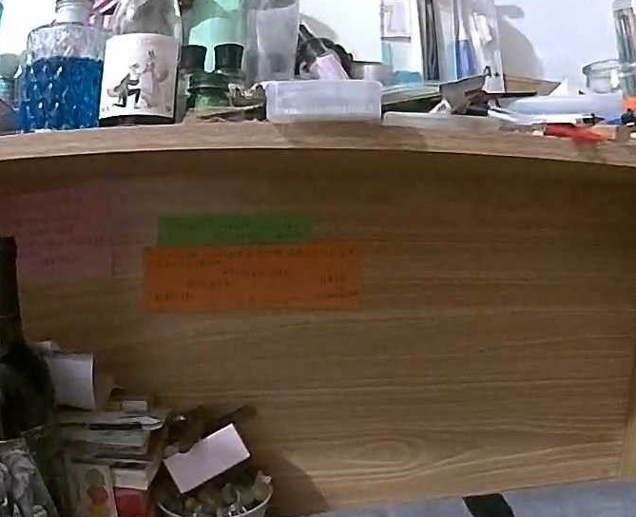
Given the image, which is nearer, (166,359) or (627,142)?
(627,142)

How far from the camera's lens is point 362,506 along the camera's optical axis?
0.58 metres

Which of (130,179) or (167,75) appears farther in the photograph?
(130,179)

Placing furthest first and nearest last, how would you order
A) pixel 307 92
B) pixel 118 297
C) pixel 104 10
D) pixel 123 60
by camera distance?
pixel 118 297 > pixel 104 10 > pixel 123 60 > pixel 307 92

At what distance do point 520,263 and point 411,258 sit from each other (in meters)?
0.12

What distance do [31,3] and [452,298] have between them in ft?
1.81

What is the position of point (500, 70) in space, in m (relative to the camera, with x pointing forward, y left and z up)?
(0.532, -0.171, 0.188)

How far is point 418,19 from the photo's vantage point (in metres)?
0.51

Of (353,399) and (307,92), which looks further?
(353,399)

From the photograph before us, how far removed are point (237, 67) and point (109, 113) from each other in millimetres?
114

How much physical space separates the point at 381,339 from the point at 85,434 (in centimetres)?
29.5

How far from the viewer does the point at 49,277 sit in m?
0.53

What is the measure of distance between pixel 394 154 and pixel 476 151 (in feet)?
0.17

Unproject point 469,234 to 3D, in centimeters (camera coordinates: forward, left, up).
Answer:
(57.0, -14.9, 2.6)

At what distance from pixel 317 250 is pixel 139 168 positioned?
0.632 ft

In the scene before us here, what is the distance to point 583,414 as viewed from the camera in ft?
1.94

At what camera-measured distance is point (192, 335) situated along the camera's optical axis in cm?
55.3

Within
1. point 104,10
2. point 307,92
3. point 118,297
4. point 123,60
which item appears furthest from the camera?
point 118,297

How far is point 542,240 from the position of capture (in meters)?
0.58

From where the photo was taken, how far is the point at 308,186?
21.71 inches

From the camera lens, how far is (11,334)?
368mm

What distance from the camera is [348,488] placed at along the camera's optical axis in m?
0.57

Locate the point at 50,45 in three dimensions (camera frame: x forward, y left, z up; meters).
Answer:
(0.353, 0.182, 0.151)
